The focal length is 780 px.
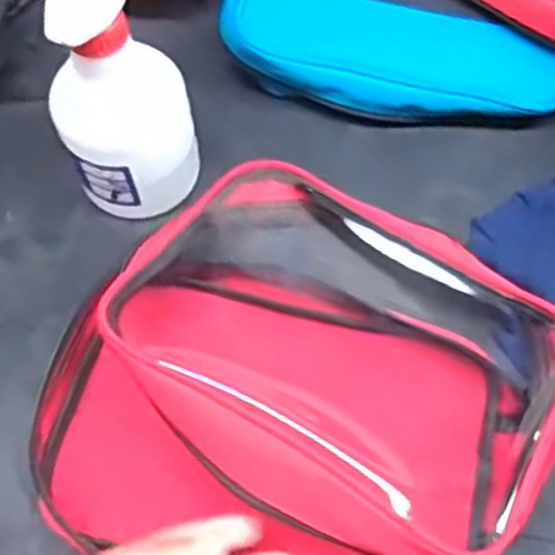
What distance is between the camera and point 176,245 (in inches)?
17.71

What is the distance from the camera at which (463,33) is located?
1.704 feet

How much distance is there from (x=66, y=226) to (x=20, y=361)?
0.09 m

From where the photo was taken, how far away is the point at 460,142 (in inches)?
21.57

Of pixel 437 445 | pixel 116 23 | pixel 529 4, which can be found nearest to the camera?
pixel 116 23

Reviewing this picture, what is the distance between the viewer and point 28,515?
45.4 cm

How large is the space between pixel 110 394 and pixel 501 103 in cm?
31.8

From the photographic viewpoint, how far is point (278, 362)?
1.535 feet

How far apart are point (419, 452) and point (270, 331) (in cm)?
11.2

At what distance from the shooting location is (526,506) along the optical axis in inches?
14.99

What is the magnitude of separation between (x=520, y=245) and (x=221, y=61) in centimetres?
25.7

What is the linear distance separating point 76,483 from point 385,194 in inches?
10.30

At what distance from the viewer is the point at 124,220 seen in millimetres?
527

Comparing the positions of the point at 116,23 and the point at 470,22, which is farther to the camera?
the point at 470,22

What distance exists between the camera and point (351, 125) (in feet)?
1.84

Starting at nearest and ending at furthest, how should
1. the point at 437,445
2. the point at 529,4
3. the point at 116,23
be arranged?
1. the point at 116,23
2. the point at 437,445
3. the point at 529,4

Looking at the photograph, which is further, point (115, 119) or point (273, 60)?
point (273, 60)

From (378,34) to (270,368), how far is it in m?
0.24

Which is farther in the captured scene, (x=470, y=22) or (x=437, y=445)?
(x=470, y=22)

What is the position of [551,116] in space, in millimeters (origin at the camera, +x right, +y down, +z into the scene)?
(200, -117, 548)

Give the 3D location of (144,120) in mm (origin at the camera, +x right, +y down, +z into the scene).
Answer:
(-78, -94, 467)

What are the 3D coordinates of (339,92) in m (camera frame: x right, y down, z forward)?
(0.043, -0.129, 0.535)

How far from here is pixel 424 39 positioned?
52.0cm
